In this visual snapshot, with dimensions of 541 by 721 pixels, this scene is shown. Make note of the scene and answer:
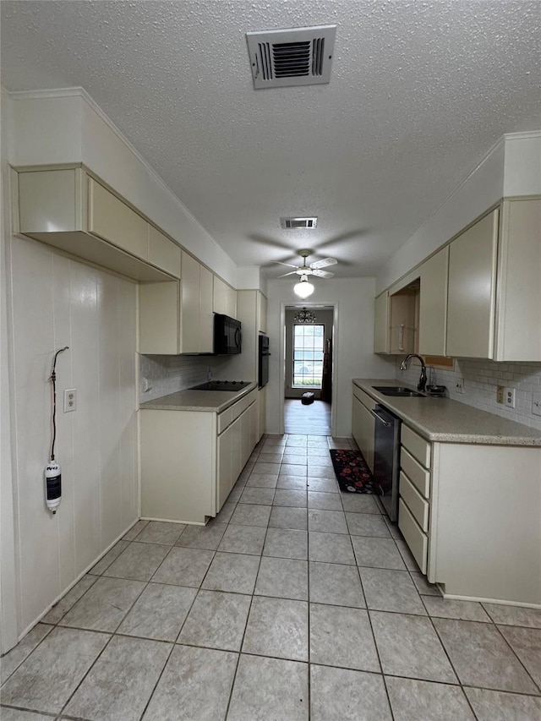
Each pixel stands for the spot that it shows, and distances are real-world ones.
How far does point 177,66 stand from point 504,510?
262 cm

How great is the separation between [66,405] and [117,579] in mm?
1088

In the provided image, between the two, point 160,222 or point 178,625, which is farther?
point 160,222

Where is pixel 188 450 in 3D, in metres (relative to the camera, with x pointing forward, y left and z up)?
(2.29, 0.65, -0.72)

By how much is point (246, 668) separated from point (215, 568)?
62 centimetres

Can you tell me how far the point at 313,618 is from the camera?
58.6 inches

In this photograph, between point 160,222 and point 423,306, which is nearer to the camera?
point 160,222

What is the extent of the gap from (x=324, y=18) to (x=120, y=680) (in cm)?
261

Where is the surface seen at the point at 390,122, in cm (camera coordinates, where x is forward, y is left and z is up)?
(142, -59, 117)

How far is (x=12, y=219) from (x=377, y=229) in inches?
104

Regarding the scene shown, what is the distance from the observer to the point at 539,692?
1.18 metres

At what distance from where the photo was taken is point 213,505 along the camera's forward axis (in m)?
2.26

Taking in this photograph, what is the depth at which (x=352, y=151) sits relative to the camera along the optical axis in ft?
5.34

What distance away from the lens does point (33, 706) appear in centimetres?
111

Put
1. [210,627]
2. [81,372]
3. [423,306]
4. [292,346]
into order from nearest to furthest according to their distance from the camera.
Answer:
[210,627], [81,372], [423,306], [292,346]

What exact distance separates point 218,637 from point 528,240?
2.54 meters

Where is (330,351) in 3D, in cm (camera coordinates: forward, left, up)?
(818, -169, 26)

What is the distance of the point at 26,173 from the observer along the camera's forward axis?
4.24 feet

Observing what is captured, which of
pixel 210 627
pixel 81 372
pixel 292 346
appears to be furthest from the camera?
pixel 292 346

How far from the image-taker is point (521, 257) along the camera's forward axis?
60.6 inches

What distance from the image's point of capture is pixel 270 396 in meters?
4.74

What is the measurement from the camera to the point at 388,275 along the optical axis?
3719mm

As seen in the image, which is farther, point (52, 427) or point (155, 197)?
point (155, 197)
